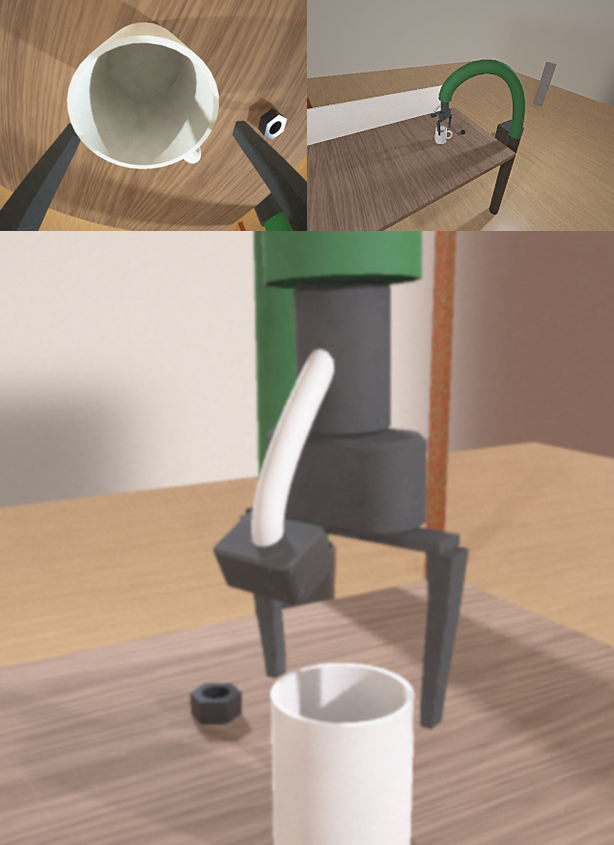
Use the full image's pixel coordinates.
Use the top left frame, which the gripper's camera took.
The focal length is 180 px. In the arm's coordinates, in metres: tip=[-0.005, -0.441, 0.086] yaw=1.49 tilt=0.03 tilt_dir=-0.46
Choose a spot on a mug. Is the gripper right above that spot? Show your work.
Mug: pixel (143, 99)
Spot straight below the gripper: (154, 84)
Error right in the picture: about -0.010 m
Error up in the picture: about -0.015 m
Picture right, in the arm's axes = (cos(yaw), sin(yaw)) = (cos(1.49), sin(1.49)) = (0.081, 0.997)
Picture up, in the arm's axes = (-sin(yaw), cos(yaw)) = (-0.997, 0.081)
Move = error right * picture right + error up * picture up = -0.010 * (0.081, 0.997) + (-0.015) * (-0.997, 0.081) = (0.014, -0.011) m
New position = tip + move = (-0.005, -0.441) + (0.014, -0.011) = (0.009, -0.452) m
Distance to move = sqrt(0.014^2 + (-0.011)^2) = 0.018 m
Lined up (within 0.02 m)? 0.018 < 0.02, so yes
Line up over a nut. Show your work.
Nut: pixel (268, 120)
Spot straight below the gripper: (154, 84)
Error right in the picture: about 0.138 m
Error up in the picture: about -0.042 m
Picture right, in the arm's axes = (cos(yaw), sin(yaw)) = (cos(1.49), sin(1.49)) = (0.081, 0.997)
Picture up, in the arm's axes = (-sin(yaw), cos(yaw)) = (-0.997, 0.081)
Move = error right * picture right + error up * picture up = 0.138 * (0.081, 0.997) + (-0.042) * (-0.997, 0.081) = (0.053, 0.134) m
New position = tip + move = (-0.005, -0.441) + (0.053, 0.134) = (0.048, -0.307) m
Distance to move = sqrt(0.053^2 + 0.134^2) = 0.144 m
Lined up already (within 0.02 m)? 0.144 >= 0.02, so no
